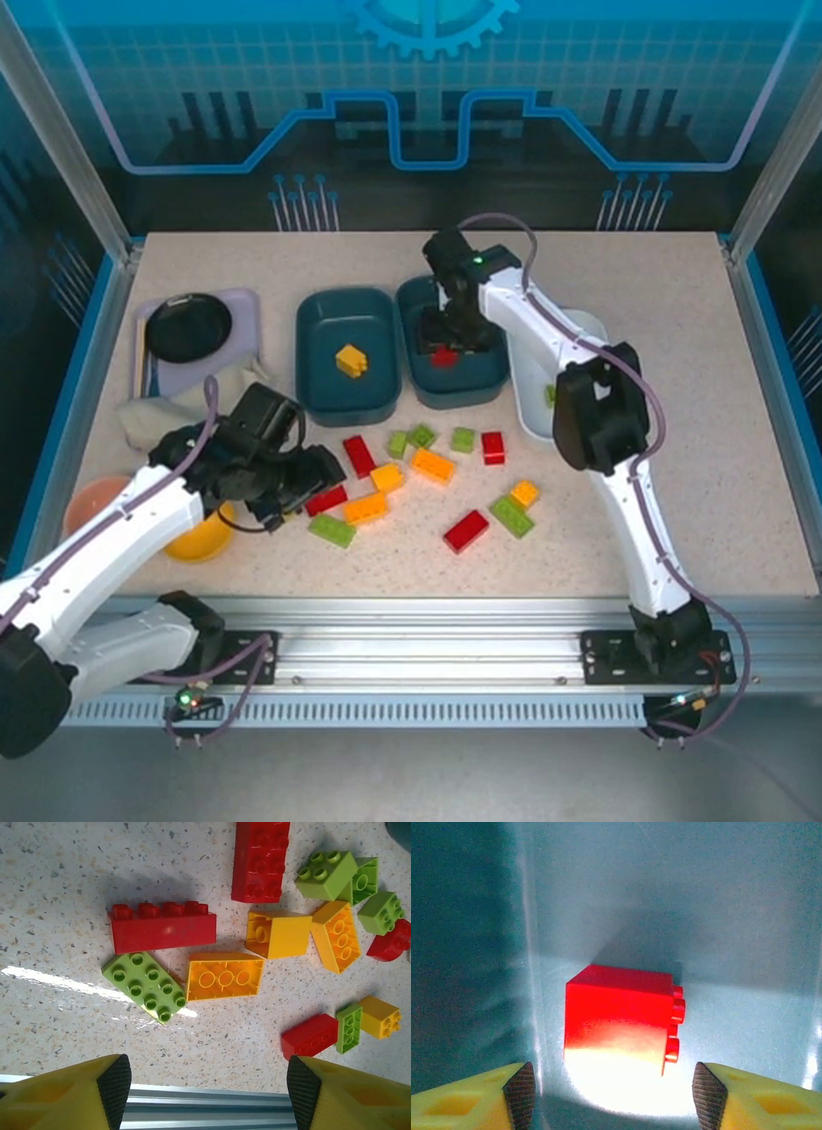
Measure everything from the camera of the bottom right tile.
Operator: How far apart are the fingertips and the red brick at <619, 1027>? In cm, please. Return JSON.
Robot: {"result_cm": 1.7}
